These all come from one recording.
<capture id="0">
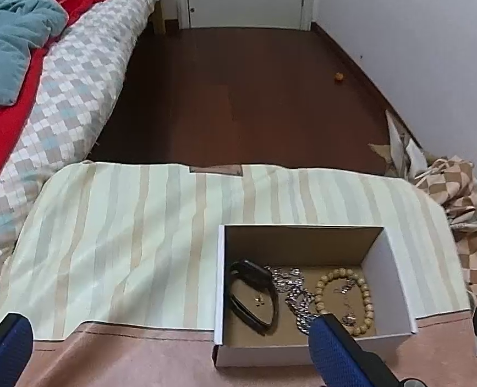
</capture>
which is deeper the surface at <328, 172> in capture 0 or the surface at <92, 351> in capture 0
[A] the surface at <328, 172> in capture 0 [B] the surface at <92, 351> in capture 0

A

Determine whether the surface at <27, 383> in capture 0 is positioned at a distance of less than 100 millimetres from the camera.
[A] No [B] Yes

A

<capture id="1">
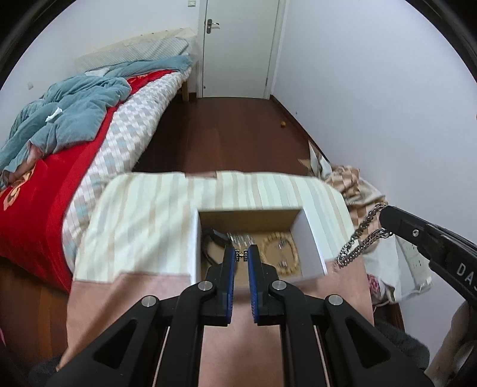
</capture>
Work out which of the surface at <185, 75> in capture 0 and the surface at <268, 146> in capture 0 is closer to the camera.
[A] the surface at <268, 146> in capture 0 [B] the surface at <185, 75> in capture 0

A

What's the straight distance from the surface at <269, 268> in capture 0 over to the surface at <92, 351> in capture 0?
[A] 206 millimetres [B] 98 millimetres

A

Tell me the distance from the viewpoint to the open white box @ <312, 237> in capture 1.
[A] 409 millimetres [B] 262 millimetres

B

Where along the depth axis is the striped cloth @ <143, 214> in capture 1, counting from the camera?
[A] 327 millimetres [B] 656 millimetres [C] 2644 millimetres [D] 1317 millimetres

A

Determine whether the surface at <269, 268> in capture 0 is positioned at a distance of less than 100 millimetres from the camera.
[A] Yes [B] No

B

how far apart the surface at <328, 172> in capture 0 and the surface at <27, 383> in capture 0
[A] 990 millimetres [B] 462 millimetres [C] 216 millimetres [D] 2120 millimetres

B

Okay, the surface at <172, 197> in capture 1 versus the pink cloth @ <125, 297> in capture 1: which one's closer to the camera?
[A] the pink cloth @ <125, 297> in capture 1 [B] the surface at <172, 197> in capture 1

A

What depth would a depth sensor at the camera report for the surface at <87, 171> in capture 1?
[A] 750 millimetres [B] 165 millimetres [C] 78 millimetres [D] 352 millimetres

D

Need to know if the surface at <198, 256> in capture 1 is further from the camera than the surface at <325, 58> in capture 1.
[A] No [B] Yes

A

